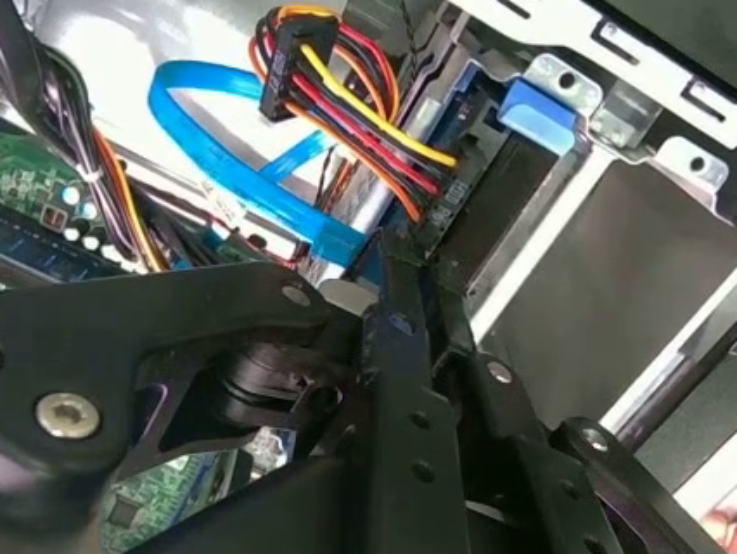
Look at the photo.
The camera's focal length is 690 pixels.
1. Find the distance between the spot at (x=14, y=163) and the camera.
approximately 30.7 cm
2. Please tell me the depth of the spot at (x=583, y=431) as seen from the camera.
approximately 12.3 cm
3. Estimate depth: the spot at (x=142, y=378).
approximately 8.7 cm
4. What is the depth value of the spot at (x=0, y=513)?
approximately 6.8 cm
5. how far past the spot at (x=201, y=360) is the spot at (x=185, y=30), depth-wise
approximately 19.9 cm
